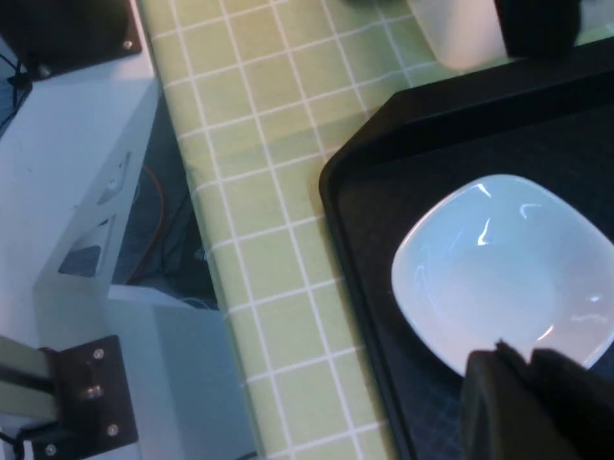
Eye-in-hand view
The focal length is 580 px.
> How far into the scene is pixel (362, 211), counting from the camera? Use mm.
408 mm.
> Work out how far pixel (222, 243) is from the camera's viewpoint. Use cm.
41.0 cm.
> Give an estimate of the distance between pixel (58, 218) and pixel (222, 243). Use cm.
18.0 cm.
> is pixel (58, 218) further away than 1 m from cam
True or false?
False.
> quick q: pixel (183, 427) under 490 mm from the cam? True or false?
False.
